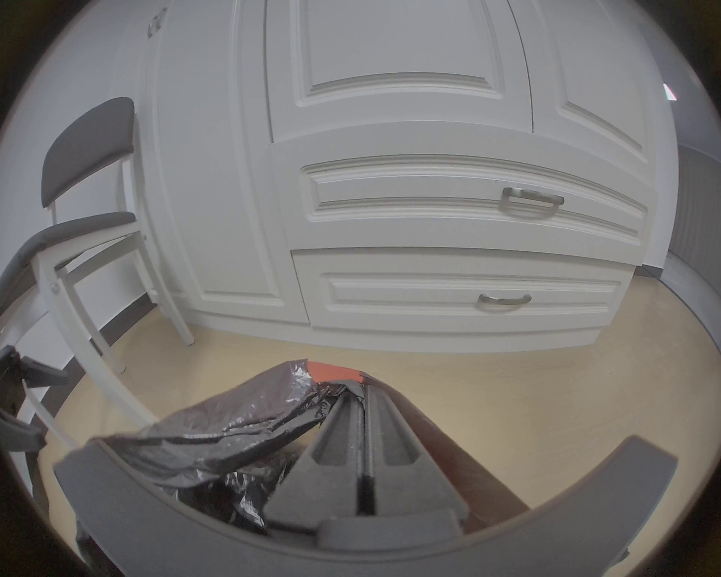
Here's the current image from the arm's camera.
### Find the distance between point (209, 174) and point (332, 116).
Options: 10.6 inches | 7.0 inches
10.6 inches

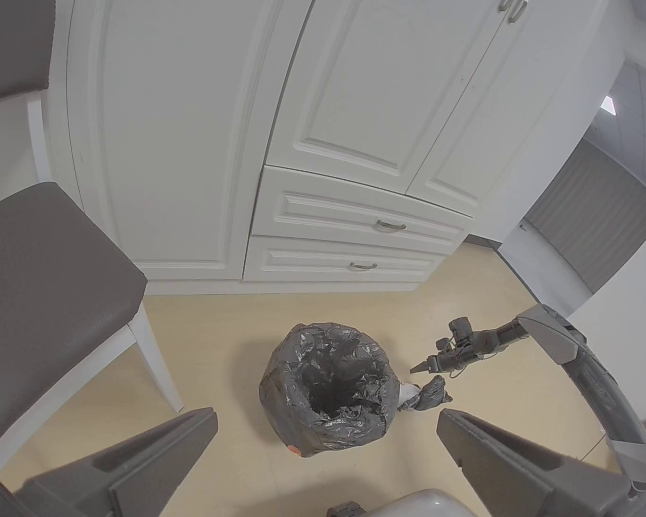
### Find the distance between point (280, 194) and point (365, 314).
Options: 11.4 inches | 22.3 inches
22.3 inches

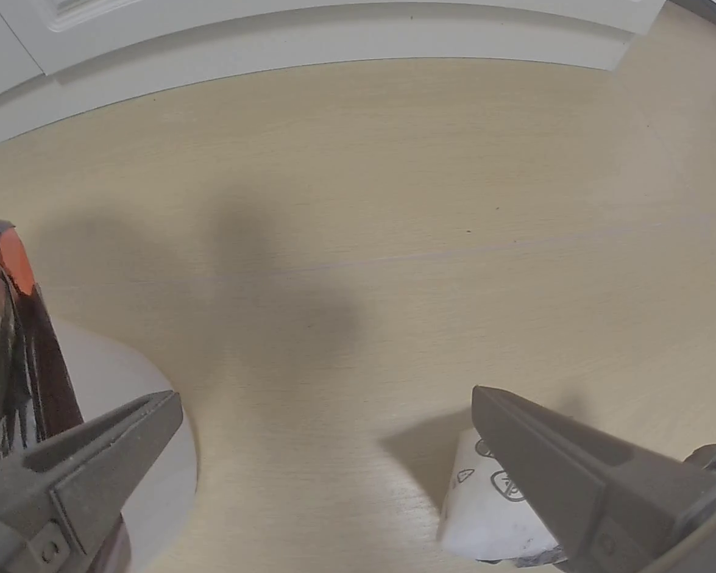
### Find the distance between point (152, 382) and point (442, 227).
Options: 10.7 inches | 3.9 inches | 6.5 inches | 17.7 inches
10.7 inches

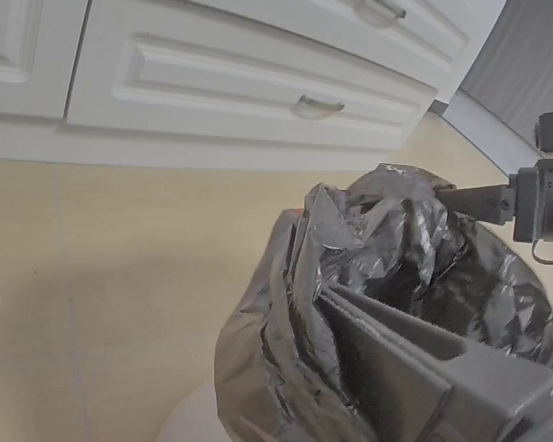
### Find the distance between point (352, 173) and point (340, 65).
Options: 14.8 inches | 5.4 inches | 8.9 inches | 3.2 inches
14.8 inches

